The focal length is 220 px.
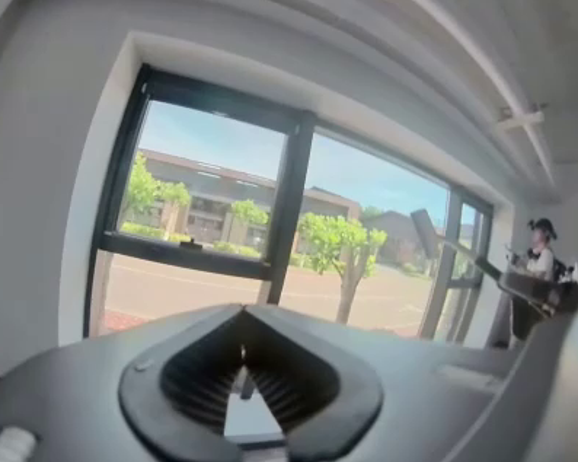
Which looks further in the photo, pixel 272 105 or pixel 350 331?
pixel 272 105

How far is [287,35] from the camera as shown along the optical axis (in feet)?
2.159

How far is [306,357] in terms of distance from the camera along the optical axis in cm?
7.5

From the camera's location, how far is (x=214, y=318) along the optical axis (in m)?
0.094

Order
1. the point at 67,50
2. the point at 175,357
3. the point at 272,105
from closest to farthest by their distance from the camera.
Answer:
the point at 175,357 < the point at 67,50 < the point at 272,105

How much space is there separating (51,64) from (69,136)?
300 mm

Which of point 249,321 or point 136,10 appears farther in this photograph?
point 136,10

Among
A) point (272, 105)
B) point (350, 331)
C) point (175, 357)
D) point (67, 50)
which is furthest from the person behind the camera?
point (272, 105)

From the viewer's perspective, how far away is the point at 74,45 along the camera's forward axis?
0.359 metres

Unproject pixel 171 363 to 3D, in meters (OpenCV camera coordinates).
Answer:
(-0.036, 0.045, 0.061)

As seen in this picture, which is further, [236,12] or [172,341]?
[236,12]

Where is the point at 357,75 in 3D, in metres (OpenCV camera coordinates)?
(0.314, -0.633, 0.798)

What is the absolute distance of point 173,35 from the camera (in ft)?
1.648

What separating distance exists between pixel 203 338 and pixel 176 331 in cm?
1.1

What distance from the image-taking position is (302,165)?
100.4cm

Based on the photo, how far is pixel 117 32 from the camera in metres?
0.415

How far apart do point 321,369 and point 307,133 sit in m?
1.057

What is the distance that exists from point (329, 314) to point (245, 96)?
1254mm

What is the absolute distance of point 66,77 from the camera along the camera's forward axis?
0.375 metres

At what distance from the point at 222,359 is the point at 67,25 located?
3.539ft

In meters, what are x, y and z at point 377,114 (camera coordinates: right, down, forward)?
(0.401, -0.486, 0.874)

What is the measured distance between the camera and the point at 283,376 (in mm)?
85

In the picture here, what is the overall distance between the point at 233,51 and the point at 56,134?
661mm
